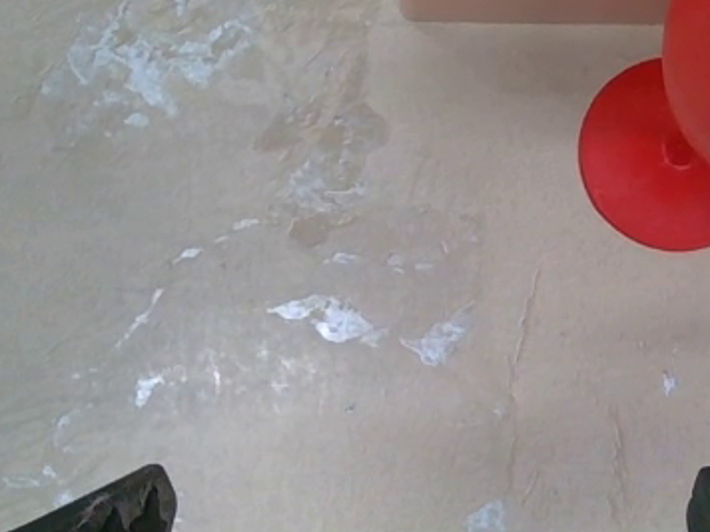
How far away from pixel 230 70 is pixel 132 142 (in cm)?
4.4

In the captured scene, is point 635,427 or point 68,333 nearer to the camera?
point 635,427

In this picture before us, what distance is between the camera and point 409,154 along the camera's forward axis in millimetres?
325

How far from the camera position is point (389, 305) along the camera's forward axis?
1.045 ft

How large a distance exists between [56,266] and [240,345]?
72 mm

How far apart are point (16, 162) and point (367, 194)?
0.127 meters

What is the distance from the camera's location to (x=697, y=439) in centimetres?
30.2

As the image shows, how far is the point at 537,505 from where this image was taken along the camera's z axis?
30.5cm

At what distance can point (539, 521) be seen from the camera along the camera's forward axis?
0.304 m

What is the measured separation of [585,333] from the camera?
311mm

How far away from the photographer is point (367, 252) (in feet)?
1.056

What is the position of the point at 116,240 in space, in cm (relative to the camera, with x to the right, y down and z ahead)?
(-8.5, -0.9, 33.0)

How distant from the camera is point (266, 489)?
31.4 cm

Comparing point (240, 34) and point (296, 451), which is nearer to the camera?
point (296, 451)

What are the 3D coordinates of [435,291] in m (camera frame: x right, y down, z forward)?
(0.031, 0.010, 0.318)

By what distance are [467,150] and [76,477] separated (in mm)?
185

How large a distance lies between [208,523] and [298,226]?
0.113 meters

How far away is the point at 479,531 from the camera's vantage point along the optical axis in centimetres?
30.5

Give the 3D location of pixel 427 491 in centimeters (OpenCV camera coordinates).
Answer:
(2.7, 8.3, 30.9)

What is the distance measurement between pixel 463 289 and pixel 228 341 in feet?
0.288
